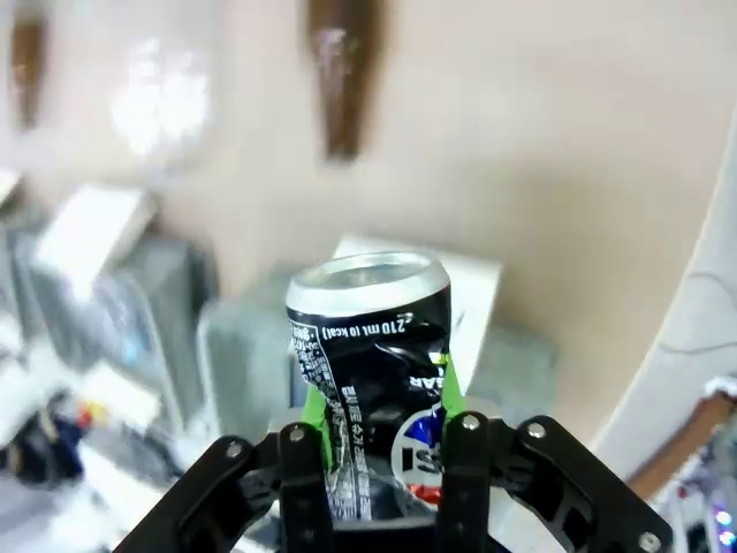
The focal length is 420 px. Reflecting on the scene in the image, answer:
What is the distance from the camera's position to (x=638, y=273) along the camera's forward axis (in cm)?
25.6

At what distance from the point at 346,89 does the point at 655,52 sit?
0.765ft

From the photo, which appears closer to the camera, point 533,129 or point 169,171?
point 533,129

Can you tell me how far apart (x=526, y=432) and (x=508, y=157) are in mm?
227

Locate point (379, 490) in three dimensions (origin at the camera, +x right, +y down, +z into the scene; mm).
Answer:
(6, 64, 123)

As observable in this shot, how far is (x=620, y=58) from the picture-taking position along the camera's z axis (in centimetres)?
20.9

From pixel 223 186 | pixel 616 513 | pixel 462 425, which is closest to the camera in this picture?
pixel 616 513

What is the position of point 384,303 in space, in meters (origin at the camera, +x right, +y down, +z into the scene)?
(0.006, 0.004, 0.112)

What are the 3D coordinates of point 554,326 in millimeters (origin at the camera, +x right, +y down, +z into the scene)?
(150, 29, 303)

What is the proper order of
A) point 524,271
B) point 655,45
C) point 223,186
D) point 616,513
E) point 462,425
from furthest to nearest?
point 223,186 > point 524,271 > point 655,45 > point 462,425 > point 616,513

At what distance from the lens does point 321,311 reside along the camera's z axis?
0.116 meters

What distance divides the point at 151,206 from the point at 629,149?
0.496m

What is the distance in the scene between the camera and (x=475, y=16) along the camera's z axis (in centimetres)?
24.5

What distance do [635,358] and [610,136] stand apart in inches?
6.62

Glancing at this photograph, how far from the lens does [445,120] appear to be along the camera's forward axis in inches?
11.30

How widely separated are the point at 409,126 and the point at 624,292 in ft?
0.667

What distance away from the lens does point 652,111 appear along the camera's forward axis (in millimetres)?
212

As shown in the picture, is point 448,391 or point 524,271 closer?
point 448,391

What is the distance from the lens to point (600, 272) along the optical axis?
0.271m

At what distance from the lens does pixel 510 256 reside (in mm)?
302

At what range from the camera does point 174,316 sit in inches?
16.44

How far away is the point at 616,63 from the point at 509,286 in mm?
185

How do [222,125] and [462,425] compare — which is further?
[222,125]
